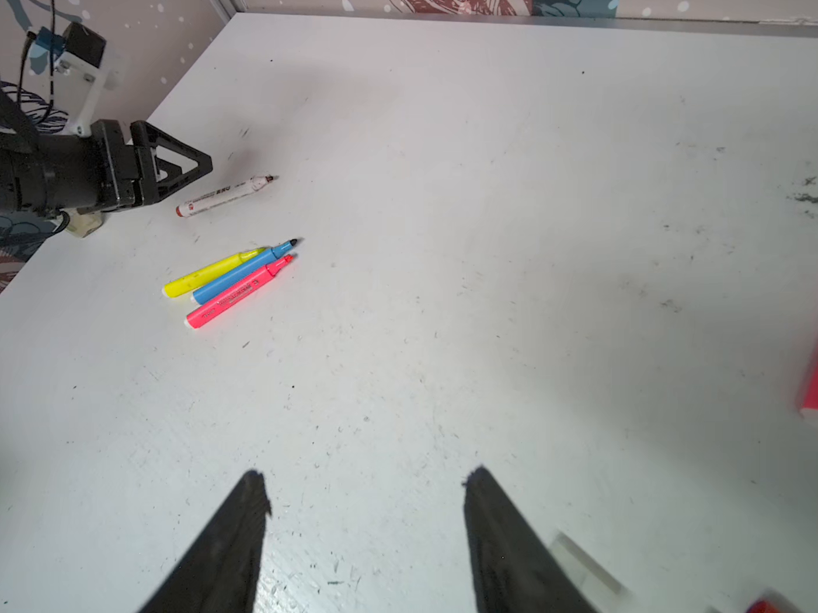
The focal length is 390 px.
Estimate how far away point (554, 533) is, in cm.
22.7
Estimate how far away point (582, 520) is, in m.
0.225
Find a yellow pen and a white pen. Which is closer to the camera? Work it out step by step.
Yellow pen: at (187, 284), depth ≈ 41.1 cm
White pen: at (222, 196), depth ≈ 45.9 cm
Depths: 41.1 < 45.9
Closer: yellow pen
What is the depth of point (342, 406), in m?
0.306
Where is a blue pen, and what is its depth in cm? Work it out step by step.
Location: (276, 252)
Opposite edges: (194, 299), (297, 242)
Size in the image = sqrt((297 - 194)^2 + (299 - 242)^2) = 118 px
Real size ≈ 11.7 cm
Distance = focal length * real size / size in the image = 390 * 11.7 / 118 = 38.7 cm
